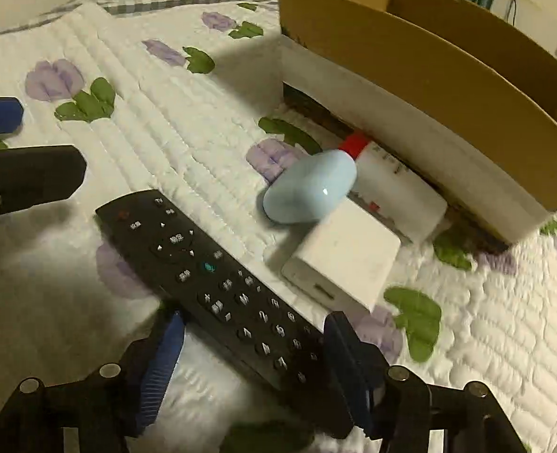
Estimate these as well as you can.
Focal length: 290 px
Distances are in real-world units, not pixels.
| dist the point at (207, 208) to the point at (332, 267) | 73mm. |
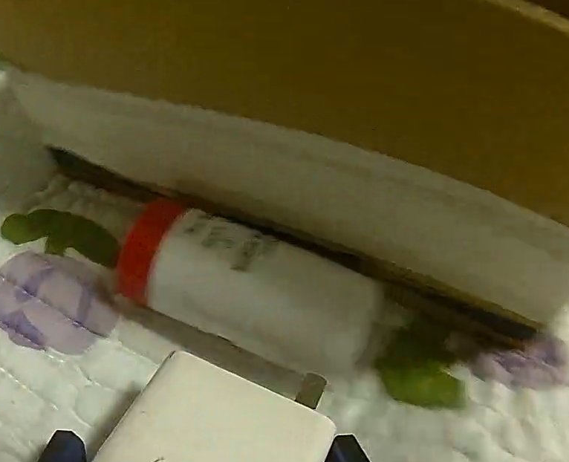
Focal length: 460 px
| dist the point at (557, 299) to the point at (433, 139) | 60mm. |
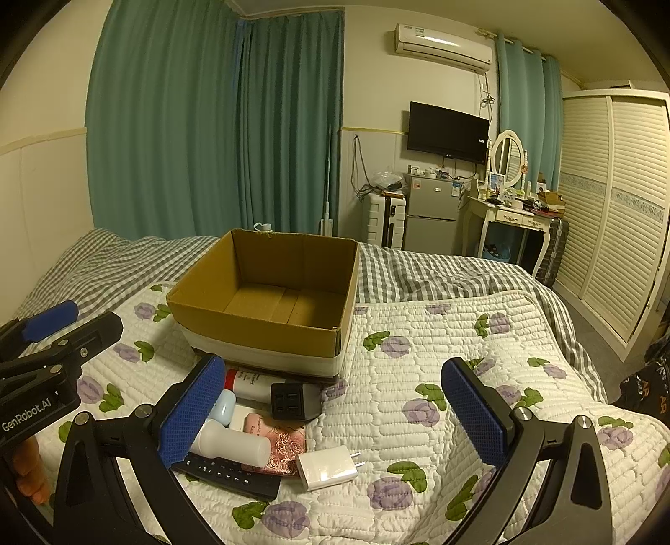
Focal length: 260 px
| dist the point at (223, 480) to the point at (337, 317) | 287mm. |
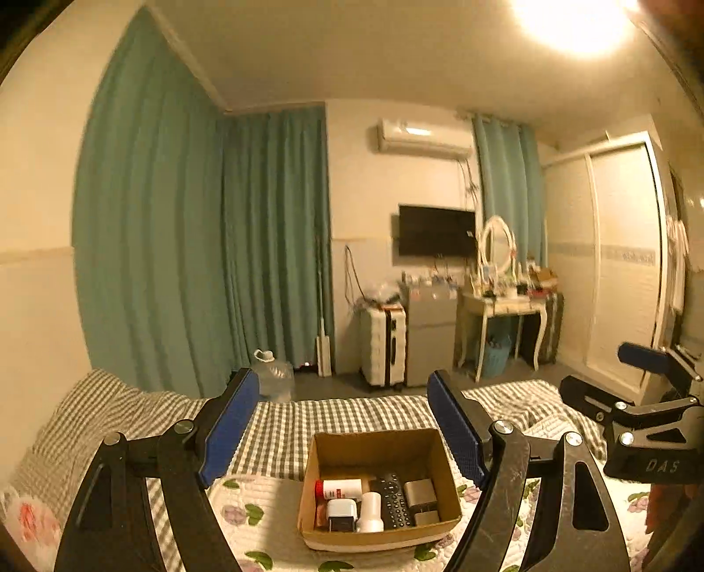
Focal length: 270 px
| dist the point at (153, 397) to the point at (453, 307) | 1938mm. |
